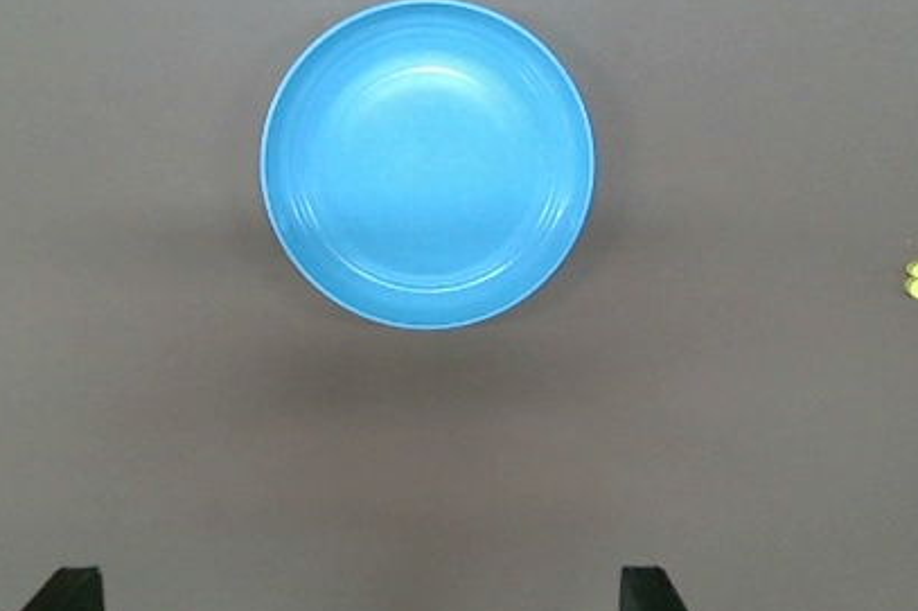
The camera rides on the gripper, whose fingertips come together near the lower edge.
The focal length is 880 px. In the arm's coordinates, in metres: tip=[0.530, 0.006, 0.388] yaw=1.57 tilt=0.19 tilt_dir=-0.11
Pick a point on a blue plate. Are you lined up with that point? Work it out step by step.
Blue plate: pixel (429, 192)
Going straight down, the gripper lands at: (414, 186)
Offset right in the picture: about 0.009 m
Offset up in the picture: about -0.004 m
Picture right, in the arm's axes = (cos(yaw), sin(yaw)) = (cos(1.57), sin(1.57)) = (0.001, 1.000)
Picture up, in the arm's axes = (-sin(yaw), cos(yaw)) = (-1.000, 0.001)
Move = offset right * picture right + offset up * picture up = 0.009 * (0.001, 1.000) + (-0.004) * (-1.000, 0.001) = (0.004, 0.009) m
Target = tip + move = (0.530, 0.006) + (0.004, 0.009) = (0.534, 0.015) m
Length of the move = sqrt(0.004^2 + 0.009^2) = 0.010 m
Lined up (within 0.02 m)? 0.010 < 0.02, so yes
